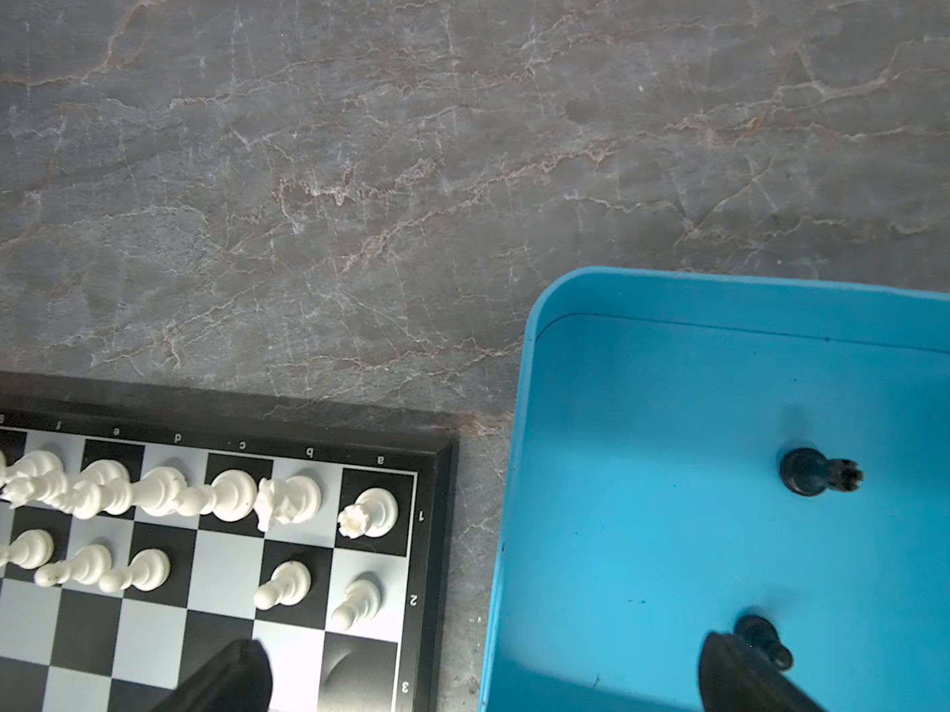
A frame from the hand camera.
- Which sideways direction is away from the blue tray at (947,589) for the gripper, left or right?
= left
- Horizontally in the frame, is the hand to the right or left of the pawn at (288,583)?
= right
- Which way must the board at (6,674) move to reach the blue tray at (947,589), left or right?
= right
